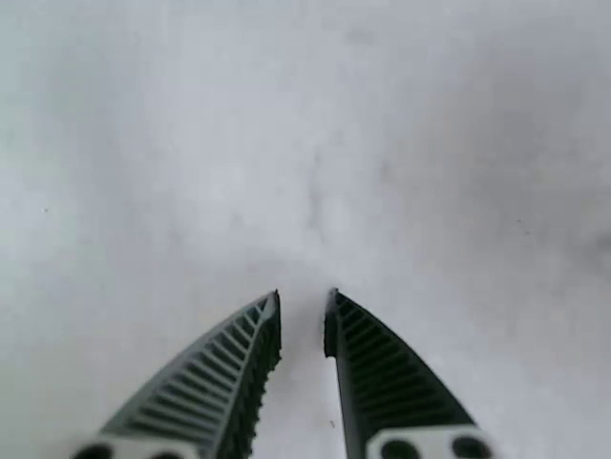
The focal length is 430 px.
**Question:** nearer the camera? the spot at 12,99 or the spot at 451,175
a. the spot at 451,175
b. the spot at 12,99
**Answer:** a.

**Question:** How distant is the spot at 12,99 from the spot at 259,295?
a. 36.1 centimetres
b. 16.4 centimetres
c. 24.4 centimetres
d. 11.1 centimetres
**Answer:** d.

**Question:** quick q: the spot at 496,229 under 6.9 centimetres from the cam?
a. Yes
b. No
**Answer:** b.

